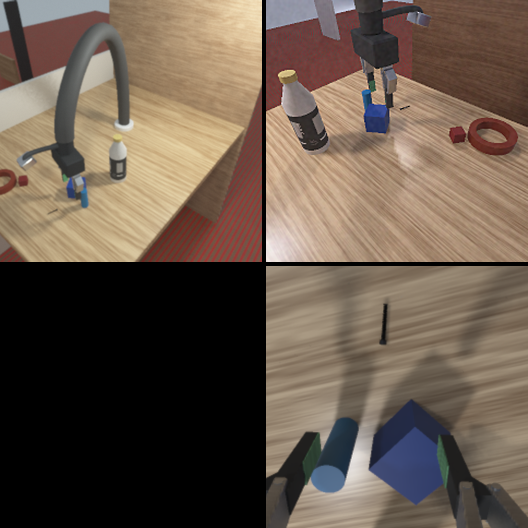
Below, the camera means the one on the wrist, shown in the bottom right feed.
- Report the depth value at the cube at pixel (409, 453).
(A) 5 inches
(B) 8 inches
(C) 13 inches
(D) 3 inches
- (B) 8 inches
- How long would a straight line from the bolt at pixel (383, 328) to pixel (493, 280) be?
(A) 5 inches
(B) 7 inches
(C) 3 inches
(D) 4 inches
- (D) 4 inches
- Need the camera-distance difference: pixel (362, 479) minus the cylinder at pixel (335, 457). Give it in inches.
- 3 inches
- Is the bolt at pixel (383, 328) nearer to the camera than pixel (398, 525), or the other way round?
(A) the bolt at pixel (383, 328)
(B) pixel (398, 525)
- (A) the bolt at pixel (383, 328)
